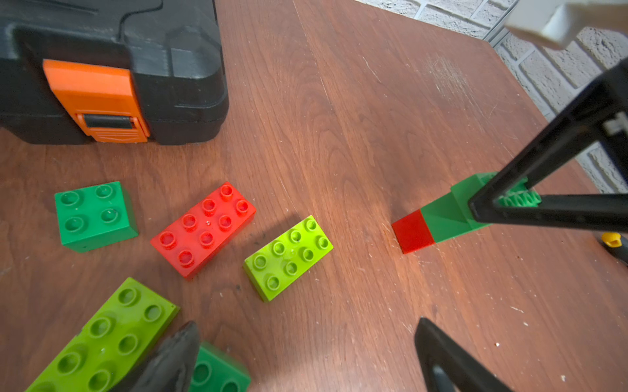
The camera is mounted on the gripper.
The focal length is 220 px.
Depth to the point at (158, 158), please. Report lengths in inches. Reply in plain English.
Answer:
The camera sees the point at (158, 158) at a depth of 7.1 inches.
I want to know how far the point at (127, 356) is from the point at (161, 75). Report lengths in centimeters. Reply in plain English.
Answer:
distance from the point at (127, 356) to the point at (161, 75) is roughly 14.6 centimeters
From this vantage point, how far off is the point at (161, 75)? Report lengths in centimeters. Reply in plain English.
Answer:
The point at (161, 75) is at a depth of 12.9 centimeters.
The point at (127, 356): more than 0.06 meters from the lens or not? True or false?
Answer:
True.
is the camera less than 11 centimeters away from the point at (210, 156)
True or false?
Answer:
False.
